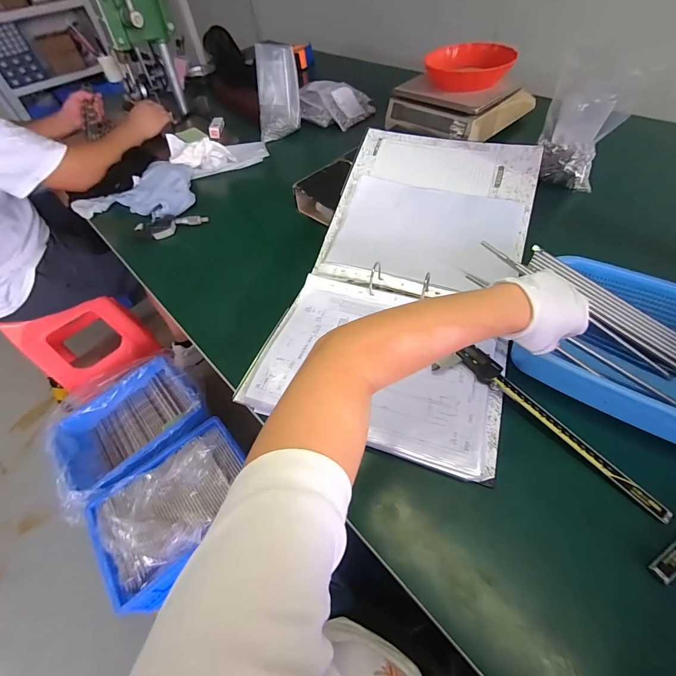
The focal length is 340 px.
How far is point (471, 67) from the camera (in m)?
0.832
